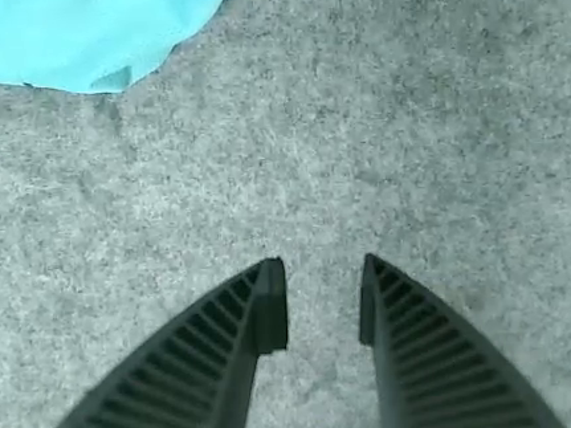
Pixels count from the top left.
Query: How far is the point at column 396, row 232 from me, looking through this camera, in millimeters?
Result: Around 223 millimeters.
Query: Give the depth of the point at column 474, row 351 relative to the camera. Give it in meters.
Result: Around 0.10 meters.
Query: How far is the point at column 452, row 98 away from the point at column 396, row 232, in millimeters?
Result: Around 53 millimeters.
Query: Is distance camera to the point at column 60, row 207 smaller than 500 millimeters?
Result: Yes.
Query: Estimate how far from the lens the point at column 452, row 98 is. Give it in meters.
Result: Around 0.21 meters.
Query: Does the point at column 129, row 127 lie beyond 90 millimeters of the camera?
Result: Yes.
